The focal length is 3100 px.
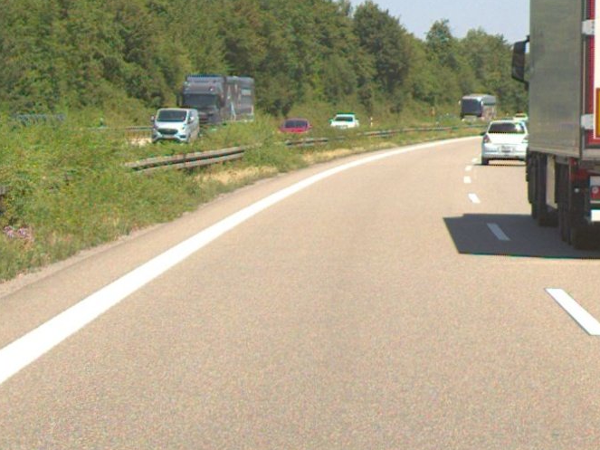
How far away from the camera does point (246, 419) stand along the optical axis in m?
15.7

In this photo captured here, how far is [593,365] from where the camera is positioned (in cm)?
1925

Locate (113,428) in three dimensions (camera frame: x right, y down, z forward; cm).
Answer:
(-90, 98, 1509)

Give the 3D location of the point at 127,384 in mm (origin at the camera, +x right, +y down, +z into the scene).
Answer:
(-981, 900, 17651)

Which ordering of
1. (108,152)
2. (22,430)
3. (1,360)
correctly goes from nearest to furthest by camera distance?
(22,430) → (1,360) → (108,152)

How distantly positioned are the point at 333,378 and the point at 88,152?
2663 cm

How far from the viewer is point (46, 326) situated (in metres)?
22.3

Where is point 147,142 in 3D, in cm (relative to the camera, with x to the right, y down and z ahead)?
(-263, -141, 5365)

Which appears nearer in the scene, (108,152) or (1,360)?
(1,360)

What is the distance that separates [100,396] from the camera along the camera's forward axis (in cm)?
1683

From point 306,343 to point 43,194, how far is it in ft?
61.0

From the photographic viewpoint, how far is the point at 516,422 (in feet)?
51.3

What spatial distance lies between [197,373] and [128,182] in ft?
91.0

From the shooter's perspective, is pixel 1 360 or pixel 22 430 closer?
pixel 22 430

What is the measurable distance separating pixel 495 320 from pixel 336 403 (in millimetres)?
7046

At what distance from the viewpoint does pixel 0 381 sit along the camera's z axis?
1796 cm

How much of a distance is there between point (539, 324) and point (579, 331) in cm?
85

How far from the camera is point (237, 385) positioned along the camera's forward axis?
1762 cm

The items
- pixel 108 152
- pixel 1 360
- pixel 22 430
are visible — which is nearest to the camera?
pixel 22 430

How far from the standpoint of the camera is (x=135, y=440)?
14.6m

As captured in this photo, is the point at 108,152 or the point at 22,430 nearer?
the point at 22,430

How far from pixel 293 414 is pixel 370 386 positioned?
1.85 meters

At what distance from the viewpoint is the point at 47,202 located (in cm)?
3914
